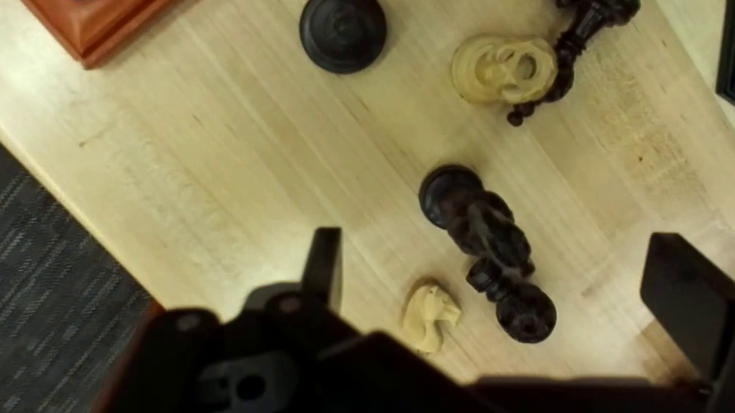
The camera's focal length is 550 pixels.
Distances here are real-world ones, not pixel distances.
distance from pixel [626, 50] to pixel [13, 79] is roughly 264 mm
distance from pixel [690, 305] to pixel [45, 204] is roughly 1341 mm
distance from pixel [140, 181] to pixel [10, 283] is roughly 1250 mm
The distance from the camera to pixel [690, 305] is 133 mm.
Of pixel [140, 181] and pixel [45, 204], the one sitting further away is pixel [45, 204].
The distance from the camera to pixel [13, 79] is 236 mm.
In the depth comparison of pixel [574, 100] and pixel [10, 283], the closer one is pixel [574, 100].
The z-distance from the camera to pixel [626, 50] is 243 mm.
